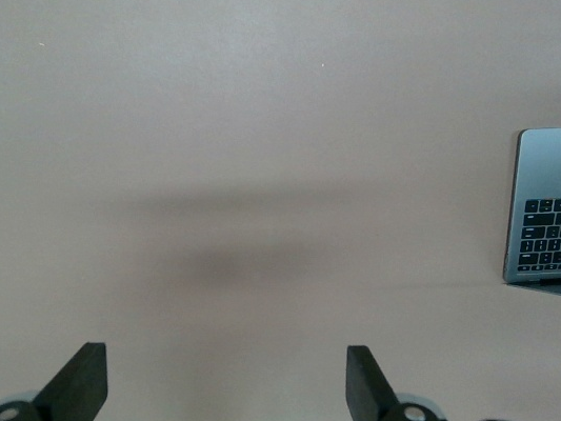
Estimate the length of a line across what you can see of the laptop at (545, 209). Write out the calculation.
Real span ~ 22.3 cm
Edges: (545, 128), (545, 291)
Span in the image = 291 - 128 = 163 px
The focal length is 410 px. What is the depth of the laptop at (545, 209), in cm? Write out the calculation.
Distance from the camera = focal length * real span / span in the image = 410 * 22.3 / 163 = 56.1 cm
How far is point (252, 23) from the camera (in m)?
0.470
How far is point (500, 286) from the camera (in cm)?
55.7
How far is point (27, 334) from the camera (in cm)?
54.8
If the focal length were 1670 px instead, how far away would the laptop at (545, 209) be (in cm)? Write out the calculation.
Distance from the camera = focal length * real span / span in the image = 1670 * 22.3 / 163 = 228.5 cm
